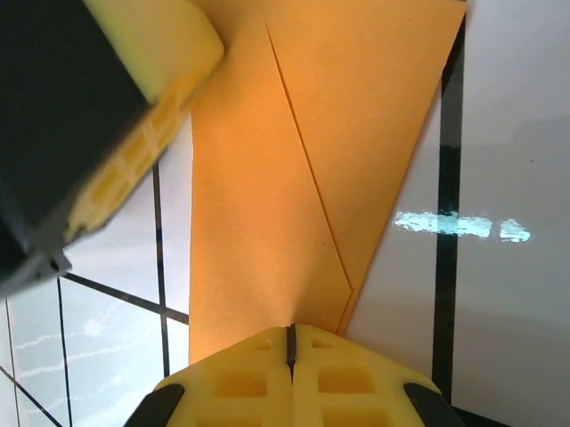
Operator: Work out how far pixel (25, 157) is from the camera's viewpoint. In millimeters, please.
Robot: 60 millimeters
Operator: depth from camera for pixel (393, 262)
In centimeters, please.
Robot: 8 centimeters
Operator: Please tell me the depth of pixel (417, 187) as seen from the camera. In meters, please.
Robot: 0.07 meters
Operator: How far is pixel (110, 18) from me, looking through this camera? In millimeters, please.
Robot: 68 millimeters
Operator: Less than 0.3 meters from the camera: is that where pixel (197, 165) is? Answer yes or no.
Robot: Yes
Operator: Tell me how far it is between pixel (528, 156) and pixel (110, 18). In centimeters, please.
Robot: 8 centimeters
